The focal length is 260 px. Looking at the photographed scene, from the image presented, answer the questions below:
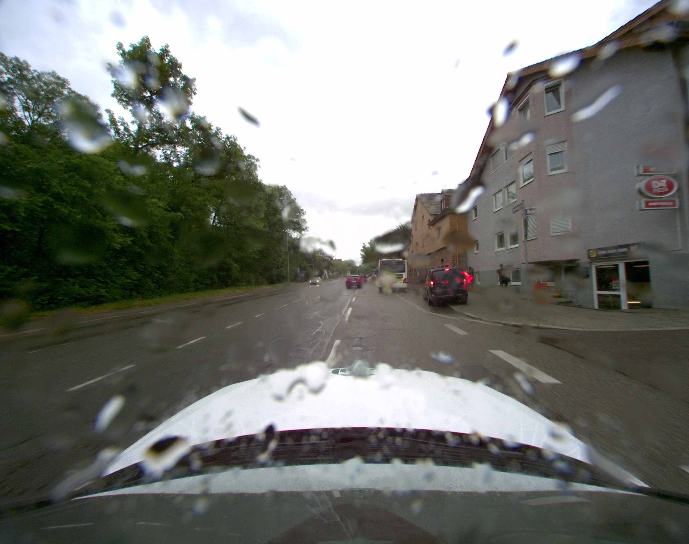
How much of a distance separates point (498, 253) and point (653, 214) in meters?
9.44

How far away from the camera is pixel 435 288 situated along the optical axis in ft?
40.1

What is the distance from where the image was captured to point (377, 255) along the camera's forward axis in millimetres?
51115

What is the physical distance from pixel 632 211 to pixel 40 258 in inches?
954

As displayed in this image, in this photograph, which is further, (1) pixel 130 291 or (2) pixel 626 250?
(1) pixel 130 291

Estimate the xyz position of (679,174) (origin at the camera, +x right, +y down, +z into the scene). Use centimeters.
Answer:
(981, -282, 765)

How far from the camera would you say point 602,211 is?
1009cm

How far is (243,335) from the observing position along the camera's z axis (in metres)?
6.60

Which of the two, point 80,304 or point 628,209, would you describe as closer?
point 628,209

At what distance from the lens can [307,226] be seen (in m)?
56.7

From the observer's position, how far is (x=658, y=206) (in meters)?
7.67

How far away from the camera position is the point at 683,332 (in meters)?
5.77

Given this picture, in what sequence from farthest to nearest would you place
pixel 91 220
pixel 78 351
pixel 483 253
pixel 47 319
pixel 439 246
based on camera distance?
pixel 439 246 > pixel 483 253 > pixel 91 220 > pixel 47 319 > pixel 78 351

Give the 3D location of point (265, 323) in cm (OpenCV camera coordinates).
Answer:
(-265, 166, 814)

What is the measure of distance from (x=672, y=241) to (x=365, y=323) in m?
9.69

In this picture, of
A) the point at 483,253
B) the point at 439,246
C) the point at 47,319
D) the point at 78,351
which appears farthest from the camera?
the point at 439,246

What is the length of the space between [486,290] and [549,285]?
15.0 ft

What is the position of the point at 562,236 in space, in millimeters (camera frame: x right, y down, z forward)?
(9463, -1474, 11456)

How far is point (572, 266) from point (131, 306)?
22.2 metres

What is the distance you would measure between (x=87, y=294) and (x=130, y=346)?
35.8 feet

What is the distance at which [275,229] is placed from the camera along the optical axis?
3317 cm

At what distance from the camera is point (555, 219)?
38.1ft

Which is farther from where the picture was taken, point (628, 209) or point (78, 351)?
point (628, 209)
